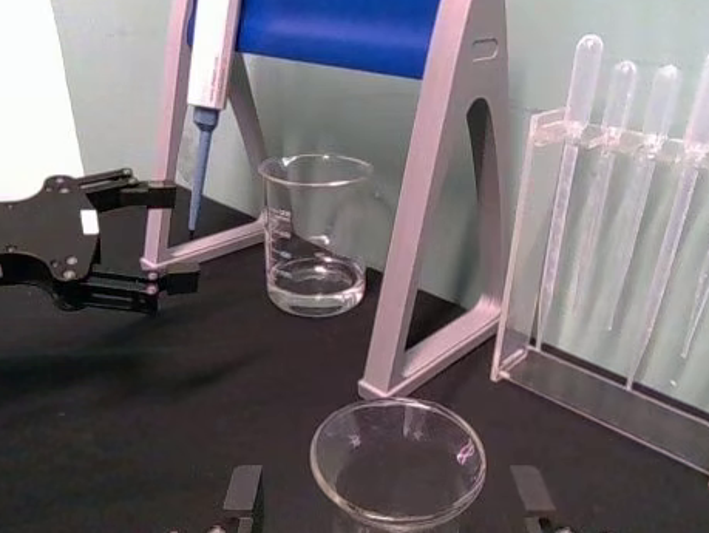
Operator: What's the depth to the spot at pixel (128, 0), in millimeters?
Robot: 778 millimeters
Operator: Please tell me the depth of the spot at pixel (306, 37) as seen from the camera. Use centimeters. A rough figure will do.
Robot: 43 centimeters
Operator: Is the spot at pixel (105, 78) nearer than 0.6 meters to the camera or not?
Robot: No
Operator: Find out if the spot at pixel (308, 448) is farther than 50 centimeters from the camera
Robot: No
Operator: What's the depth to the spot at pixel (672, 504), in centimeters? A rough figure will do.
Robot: 33 centimeters
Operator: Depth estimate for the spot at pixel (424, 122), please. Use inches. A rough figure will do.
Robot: 14 inches
